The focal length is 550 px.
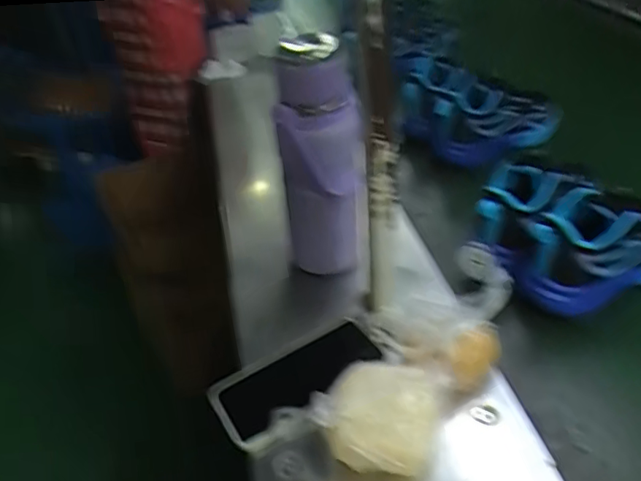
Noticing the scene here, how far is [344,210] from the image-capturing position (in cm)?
60.4

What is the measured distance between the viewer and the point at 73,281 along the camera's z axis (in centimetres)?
120.4

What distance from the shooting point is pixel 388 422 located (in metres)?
0.421

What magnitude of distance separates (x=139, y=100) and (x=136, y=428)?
31.23 inches

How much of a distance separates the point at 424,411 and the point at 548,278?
0.798 feet

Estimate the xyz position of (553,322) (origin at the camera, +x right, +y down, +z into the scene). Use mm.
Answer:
(264, 93, 623)

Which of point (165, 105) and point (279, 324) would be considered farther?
point (165, 105)

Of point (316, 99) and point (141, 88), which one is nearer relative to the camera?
point (316, 99)

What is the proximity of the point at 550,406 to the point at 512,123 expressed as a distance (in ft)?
1.617

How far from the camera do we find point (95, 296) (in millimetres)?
1168

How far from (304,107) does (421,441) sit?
316mm

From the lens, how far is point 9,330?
1236 millimetres

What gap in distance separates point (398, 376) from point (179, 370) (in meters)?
0.926

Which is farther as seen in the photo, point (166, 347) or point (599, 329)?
point (166, 347)

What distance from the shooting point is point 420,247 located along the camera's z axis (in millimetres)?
704

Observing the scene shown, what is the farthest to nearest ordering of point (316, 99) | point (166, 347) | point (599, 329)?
point (166, 347), point (599, 329), point (316, 99)

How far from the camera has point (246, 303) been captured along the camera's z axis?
71.5 cm

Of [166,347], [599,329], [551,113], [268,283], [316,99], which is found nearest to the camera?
[316,99]

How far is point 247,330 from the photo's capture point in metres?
0.691

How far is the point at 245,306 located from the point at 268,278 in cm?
4.7

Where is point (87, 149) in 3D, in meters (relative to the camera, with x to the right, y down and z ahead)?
(-0.747, -0.292, 1.769)

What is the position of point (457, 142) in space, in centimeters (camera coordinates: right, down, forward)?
(20.7, -14.7, 83.1)

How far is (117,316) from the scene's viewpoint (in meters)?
1.185
